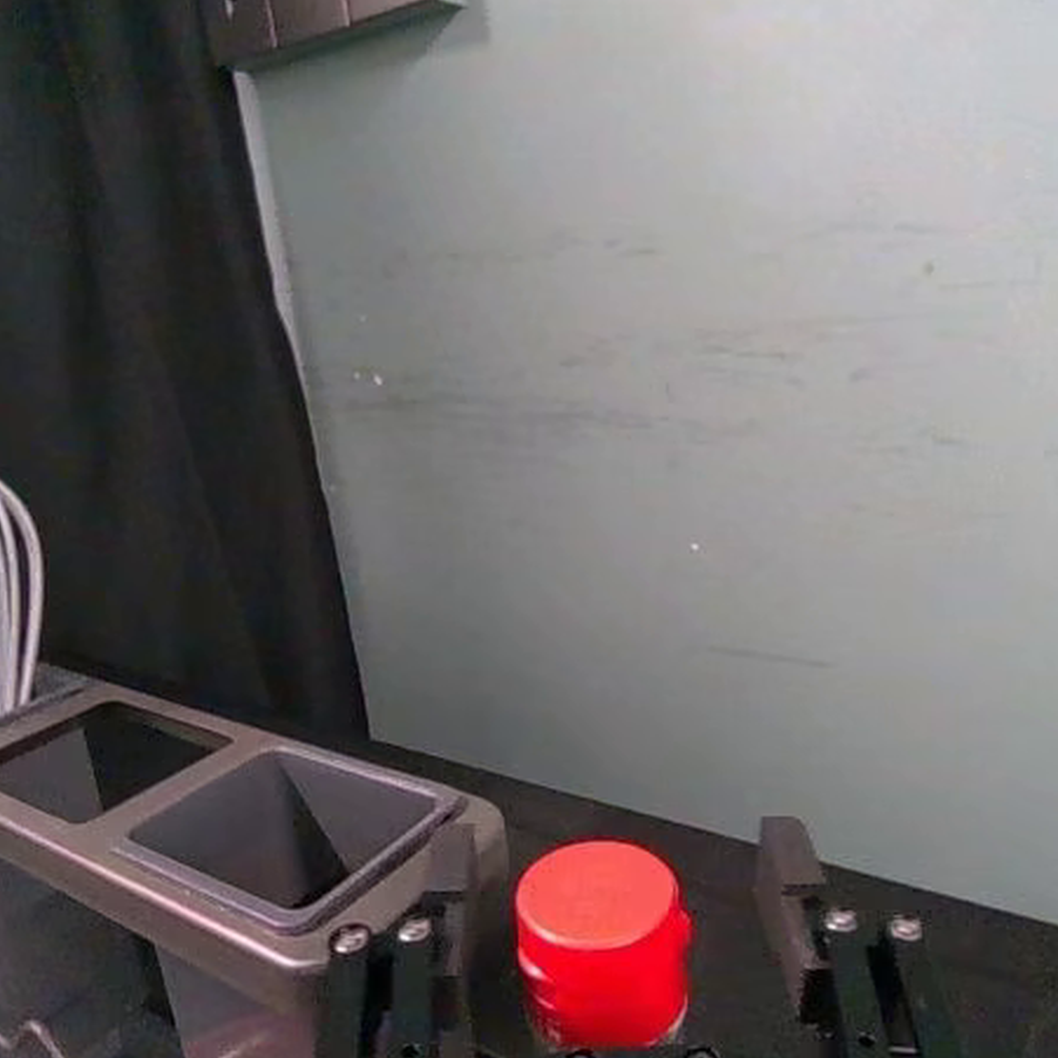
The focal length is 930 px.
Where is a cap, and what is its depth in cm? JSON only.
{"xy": [599, 913], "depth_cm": 16.2}
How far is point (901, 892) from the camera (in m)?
0.404
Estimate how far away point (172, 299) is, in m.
0.859
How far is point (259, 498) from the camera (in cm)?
91.8
